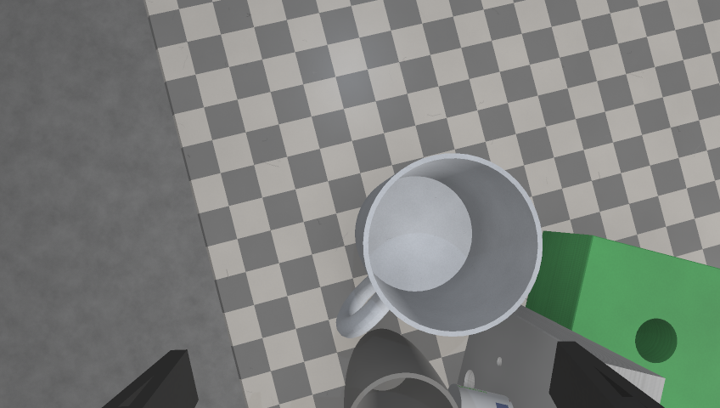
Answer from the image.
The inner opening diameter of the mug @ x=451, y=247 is 74 millimetres.
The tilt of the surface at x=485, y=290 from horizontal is 90 deg.
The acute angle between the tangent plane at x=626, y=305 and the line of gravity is 90 deg.
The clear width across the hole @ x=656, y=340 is 24 millimetres.
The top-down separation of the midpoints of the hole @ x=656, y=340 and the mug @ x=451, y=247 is 133 millimetres.
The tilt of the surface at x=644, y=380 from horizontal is 0 deg.
